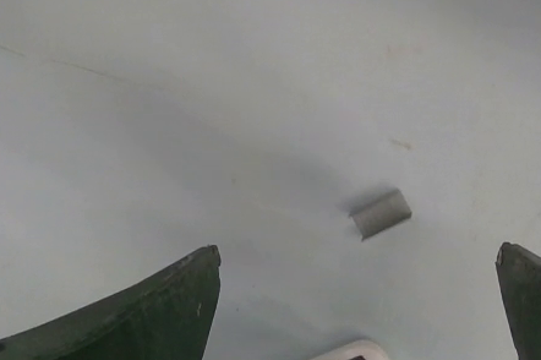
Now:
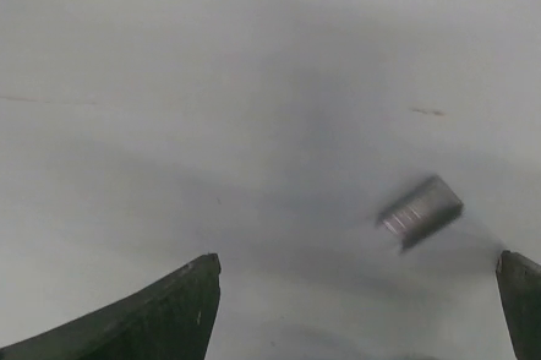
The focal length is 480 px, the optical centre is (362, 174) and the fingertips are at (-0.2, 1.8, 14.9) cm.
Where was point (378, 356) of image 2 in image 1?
[322, 329]
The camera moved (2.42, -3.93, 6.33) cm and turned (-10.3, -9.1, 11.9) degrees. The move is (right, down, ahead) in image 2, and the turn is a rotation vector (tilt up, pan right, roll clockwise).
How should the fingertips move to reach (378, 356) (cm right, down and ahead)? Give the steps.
In image 1: (322, 329)
Lens distortion: small
With the camera's turn undone = (322, 329) rotated by (10.3, 9.1, -11.9) degrees = (421, 236)
Disparity in y = 236 - 356 = -120 px
Pixels from centre = 236 - 174 = 62 px
Depth = (focal length * move down - pixels from centre * move ahead) / disparity = (480 * (-3.93) - 62 * 6.33) / (-120) = (-1886.4 - 392.46) / (-120) = -2278.86 / (-120) = 19.0 cm
Right of the camera = (x - centre x) * depth / focal length = (378 - 362) * 19.0 / 480 = 0.6 cm
Down from the camera = (y - centre y) * depth / focal length = (356 - 174) * 19.0 / 480 = 7.2 cm
From the fingertips = (right, down, depth) - fingertips = (0.6, 7.2, 19.0) - (-0.2, 1.8, 14.9) = (0.8, 5.4, 4.1) cm
Between the fingers? no
